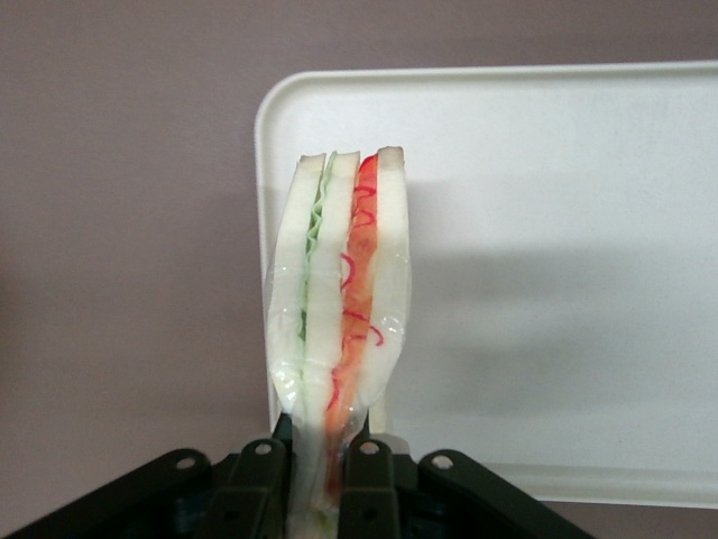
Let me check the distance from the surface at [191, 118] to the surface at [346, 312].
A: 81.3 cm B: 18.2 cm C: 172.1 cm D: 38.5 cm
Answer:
B
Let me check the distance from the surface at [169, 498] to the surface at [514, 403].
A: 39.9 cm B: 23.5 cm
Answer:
B
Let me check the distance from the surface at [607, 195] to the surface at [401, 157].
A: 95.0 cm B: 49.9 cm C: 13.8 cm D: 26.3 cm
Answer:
C
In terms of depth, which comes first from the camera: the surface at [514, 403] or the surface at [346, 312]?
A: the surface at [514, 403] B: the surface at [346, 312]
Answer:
B
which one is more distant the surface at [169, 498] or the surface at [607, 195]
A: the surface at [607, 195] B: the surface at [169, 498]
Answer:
A
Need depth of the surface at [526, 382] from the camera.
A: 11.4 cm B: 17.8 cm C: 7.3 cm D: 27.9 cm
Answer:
D
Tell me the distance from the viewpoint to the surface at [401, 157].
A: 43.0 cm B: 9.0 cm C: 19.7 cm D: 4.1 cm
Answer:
C
